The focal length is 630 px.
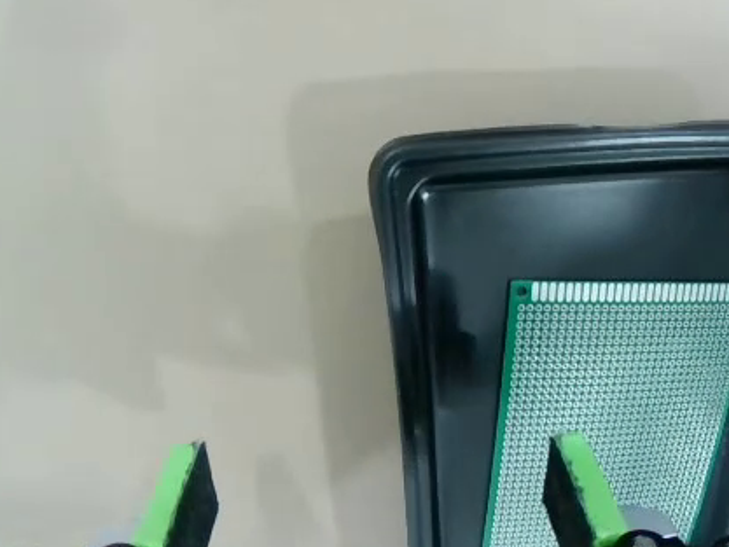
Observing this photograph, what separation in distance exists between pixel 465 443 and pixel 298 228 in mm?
81

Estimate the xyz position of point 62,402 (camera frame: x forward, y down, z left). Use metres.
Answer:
(0.181, 0.041, 0.095)

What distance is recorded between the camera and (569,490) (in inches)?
4.63

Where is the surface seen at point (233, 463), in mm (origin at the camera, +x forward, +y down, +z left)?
(186, 59, 41)

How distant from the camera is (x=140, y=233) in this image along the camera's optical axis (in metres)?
0.167

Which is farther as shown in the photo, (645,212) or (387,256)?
(645,212)

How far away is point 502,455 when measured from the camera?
18.5 centimetres

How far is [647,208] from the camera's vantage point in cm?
16.6

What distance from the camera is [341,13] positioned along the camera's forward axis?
0.153 metres

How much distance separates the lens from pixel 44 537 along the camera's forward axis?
0.195 metres

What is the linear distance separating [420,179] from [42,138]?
0.107 meters

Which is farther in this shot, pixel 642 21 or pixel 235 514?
pixel 235 514

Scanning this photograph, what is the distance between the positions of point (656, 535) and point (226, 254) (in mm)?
126

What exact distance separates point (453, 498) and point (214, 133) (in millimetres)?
130

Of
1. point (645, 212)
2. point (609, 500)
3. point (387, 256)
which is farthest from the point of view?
point (645, 212)

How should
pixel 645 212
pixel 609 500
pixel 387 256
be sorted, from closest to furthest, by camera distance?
1. pixel 609 500
2. pixel 387 256
3. pixel 645 212

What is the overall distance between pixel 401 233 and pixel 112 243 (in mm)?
85

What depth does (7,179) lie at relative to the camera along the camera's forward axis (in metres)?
0.162

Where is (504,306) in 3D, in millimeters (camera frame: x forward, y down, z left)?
(172, 9, -39)

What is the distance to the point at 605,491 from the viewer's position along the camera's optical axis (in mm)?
112

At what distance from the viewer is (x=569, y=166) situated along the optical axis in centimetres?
14.7

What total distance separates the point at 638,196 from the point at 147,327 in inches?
5.69
